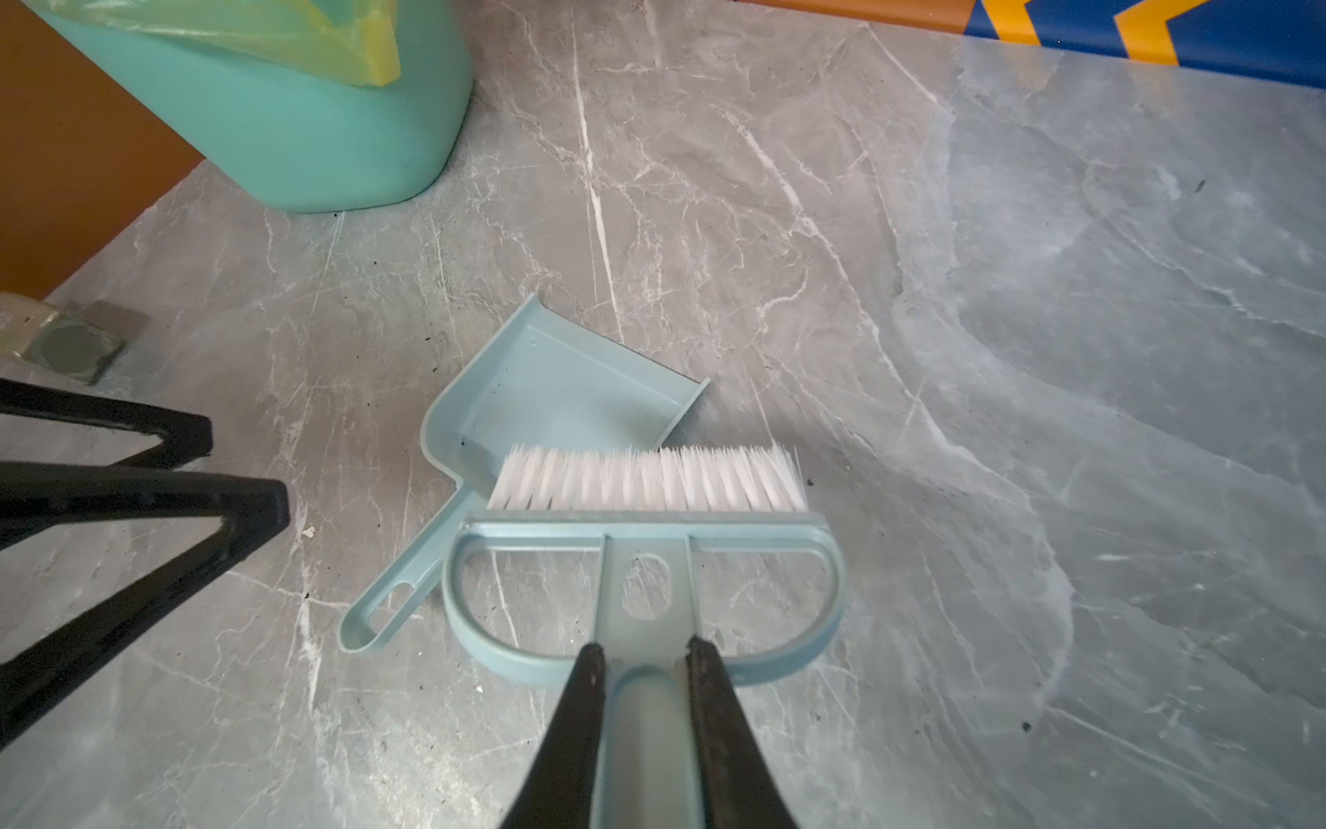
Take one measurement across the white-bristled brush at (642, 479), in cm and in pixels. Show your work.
Actual size ≈ 9.3 cm
Endpoints: (496, 480), (800, 478)
Apparent size = √((800 − 496)² + (480 − 478)²) = 304 px
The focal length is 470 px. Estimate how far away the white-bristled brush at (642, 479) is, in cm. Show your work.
Distance = focal length × actual size ÷ apparent size = 470 × 9.3 ÷ 304 = 14.4 cm
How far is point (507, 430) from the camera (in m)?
0.269
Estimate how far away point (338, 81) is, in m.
0.285
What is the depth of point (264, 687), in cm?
23.2
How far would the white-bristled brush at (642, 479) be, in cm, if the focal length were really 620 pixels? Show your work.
Distance = focal length × actual size ÷ apparent size = 620 × 9.3 ÷ 304 = 19.0 cm
